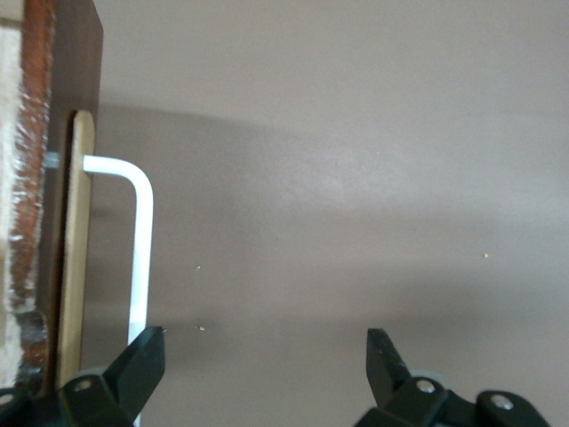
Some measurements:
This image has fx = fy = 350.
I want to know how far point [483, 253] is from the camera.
About 38.8 cm
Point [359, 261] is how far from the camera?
About 34.9 cm
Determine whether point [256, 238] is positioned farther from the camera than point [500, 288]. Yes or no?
No
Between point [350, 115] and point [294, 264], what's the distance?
About 16.0 cm
